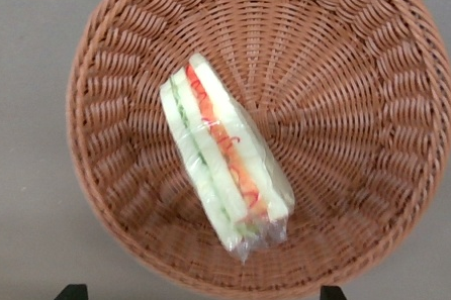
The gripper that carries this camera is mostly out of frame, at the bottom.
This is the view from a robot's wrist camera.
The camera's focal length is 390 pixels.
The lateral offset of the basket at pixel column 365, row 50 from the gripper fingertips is 117mm right.
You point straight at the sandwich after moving 5mm right and 39mm up.
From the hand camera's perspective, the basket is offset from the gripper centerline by 119mm up.
